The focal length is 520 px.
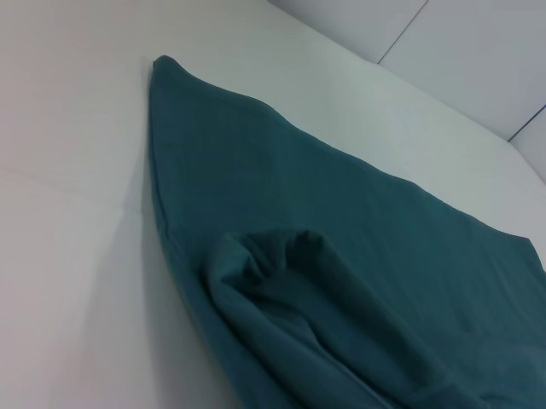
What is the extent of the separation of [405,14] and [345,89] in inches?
9.04

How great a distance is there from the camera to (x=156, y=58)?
46.6 centimetres

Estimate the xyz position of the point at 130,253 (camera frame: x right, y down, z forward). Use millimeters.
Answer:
(-76, 25, 289)

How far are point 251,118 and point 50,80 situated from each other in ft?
0.57

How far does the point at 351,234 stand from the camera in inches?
17.44

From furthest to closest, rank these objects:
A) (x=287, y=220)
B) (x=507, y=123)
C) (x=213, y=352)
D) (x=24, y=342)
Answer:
1. (x=507, y=123)
2. (x=287, y=220)
3. (x=213, y=352)
4. (x=24, y=342)

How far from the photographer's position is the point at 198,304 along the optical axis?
0.28 metres

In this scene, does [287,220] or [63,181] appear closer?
[63,181]

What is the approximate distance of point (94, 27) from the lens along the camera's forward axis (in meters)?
0.44

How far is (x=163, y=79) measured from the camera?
437 millimetres

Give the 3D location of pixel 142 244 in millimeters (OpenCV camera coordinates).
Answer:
(-72, 21, 299)

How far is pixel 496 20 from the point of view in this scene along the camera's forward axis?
2.892 ft

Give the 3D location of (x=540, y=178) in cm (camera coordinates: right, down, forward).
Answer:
(52.3, -5.7, 100.6)

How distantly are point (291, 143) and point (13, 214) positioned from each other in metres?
0.28

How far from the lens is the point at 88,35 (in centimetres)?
42.7

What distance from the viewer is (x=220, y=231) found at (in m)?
0.34

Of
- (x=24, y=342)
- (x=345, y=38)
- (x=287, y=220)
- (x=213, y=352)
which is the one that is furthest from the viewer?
(x=345, y=38)

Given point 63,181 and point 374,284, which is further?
point 374,284

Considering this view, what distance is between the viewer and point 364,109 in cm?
69.7

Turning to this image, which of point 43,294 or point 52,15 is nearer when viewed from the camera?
point 43,294

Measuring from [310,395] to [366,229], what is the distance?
0.21m

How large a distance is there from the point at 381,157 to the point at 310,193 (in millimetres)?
195

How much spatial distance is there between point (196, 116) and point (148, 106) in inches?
1.56
